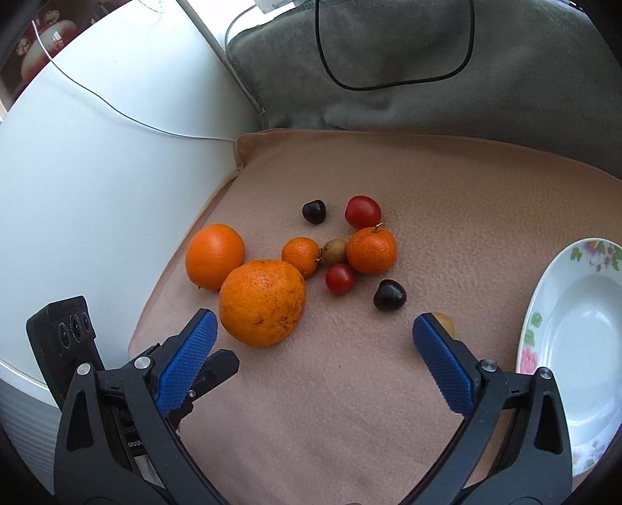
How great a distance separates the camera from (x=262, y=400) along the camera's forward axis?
0.170 metres

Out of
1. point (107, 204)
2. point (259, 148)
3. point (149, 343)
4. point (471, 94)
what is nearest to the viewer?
point (471, 94)

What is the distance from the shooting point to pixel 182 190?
32.5cm

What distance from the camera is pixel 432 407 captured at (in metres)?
0.119

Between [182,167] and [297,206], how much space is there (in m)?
0.197

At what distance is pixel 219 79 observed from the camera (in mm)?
305

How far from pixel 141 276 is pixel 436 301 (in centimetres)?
38.1

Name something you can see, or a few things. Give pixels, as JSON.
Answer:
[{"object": "plate", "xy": [544, 323]}]

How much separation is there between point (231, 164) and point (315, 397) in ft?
1.212

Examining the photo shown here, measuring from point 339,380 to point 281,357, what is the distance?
5.5cm

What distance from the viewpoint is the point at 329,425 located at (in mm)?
139

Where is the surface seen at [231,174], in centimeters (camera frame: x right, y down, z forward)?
(-13.9, -12.1, 38.2)

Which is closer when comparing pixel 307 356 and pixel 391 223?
pixel 307 356

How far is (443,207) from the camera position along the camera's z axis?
198mm

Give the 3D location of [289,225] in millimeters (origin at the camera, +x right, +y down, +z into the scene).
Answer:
(-26, -22, 271)

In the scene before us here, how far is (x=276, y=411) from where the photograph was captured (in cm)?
16.1

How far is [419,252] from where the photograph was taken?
188 mm

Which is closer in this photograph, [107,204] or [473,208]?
[473,208]
